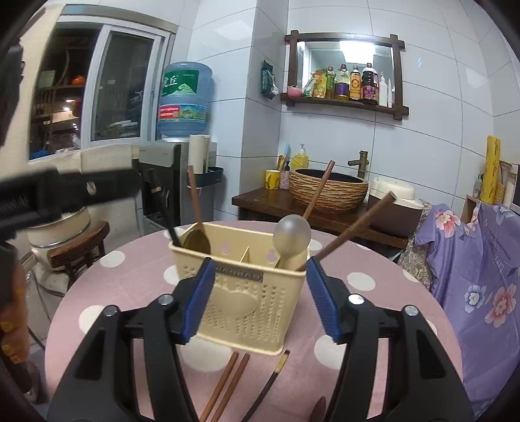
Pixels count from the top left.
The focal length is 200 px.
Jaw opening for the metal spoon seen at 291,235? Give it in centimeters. 3.6 cm
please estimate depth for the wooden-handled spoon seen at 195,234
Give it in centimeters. 23.4 cm
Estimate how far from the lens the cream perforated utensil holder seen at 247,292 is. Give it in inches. 7.3 in
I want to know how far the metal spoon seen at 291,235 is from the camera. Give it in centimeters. 18.0 cm
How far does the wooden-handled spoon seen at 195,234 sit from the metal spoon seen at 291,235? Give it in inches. 4.7 in
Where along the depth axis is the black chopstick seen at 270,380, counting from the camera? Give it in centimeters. 17.7 cm
